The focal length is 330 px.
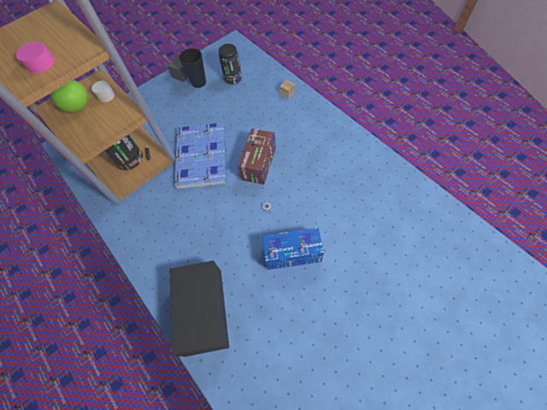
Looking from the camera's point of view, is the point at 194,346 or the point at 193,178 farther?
the point at 193,178

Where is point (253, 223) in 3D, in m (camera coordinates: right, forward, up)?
(-0.051, 0.838, -0.047)

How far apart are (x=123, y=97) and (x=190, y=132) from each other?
0.682 feet

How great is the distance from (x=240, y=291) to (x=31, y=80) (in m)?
0.580

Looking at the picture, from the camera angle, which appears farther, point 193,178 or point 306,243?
point 193,178

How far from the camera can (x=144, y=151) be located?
941 millimetres

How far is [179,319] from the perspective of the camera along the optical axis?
0.658m

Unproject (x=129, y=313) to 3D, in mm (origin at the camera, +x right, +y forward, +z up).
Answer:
(-735, 1668, -556)

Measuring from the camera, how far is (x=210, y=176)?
34.85 inches

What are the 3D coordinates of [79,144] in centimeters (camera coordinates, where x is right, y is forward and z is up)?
(-43.6, 73.7, 13.6)

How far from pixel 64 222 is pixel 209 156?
4.848ft

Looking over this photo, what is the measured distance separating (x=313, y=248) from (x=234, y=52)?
0.633 metres

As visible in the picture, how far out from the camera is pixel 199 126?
965 millimetres

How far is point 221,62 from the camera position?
0.990 meters

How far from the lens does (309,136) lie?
0.953 meters

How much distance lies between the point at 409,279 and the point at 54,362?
1712 mm

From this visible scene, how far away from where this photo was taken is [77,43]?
62.0cm

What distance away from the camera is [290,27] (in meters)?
2.605

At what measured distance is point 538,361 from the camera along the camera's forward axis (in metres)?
0.666

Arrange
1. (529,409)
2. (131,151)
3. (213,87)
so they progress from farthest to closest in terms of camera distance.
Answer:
(213,87)
(131,151)
(529,409)

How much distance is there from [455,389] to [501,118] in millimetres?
2037

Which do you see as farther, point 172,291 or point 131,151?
point 131,151

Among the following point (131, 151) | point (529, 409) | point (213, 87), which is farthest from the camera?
point (213, 87)
